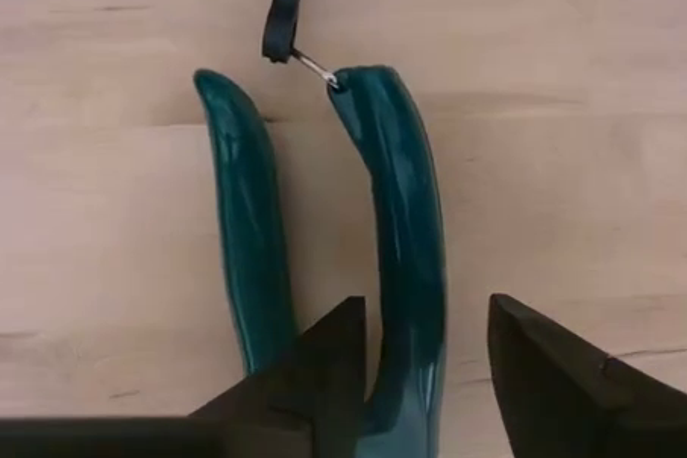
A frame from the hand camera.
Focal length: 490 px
State whether the fingertips appear to the right or left of the dark strap seen at (x=282, y=0) in the image. Right.
Image question: is the dark strap seen at (x=282, y=0) up or down from the green-handled pruning shears seen at (x=404, y=184)? Up.
If you use the green-handled pruning shears seen at (x=404, y=184) as a reference, is the dark strap seen at (x=282, y=0) on the left or the right in the photo? Left.
